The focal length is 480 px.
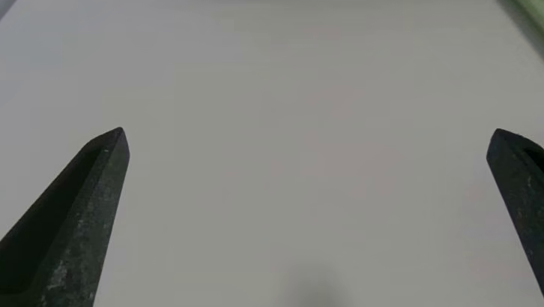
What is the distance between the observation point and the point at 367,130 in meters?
0.281

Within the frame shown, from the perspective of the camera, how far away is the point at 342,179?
255 millimetres

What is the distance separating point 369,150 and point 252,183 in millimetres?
67

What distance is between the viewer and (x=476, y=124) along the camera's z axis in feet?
0.905

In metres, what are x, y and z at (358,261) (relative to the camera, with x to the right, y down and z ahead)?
(0.039, 0.049, 0.219)

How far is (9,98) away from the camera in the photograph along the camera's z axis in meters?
0.337

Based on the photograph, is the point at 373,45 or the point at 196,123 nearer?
the point at 196,123

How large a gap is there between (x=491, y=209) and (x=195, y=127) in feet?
0.558

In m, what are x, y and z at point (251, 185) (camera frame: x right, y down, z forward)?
(-0.011, 0.017, 0.258)

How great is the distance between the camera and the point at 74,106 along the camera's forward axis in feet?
1.058

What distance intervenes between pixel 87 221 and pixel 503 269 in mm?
184

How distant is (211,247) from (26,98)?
0.640ft

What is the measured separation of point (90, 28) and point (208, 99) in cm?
15.5

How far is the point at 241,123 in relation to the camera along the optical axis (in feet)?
0.969

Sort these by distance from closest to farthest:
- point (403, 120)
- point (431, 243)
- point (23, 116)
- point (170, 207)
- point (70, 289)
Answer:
point (70, 289) → point (431, 243) → point (170, 207) → point (403, 120) → point (23, 116)

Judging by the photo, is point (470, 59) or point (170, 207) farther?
point (470, 59)

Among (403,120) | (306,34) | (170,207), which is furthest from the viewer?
(306,34)

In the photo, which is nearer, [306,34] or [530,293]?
[530,293]

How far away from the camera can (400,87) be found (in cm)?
30.6

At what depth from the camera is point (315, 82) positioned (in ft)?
1.044

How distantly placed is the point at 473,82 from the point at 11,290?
0.291 metres

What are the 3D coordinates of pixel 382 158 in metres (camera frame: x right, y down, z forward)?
(0.060, 0.002, 0.264)

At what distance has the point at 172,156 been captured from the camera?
279 millimetres
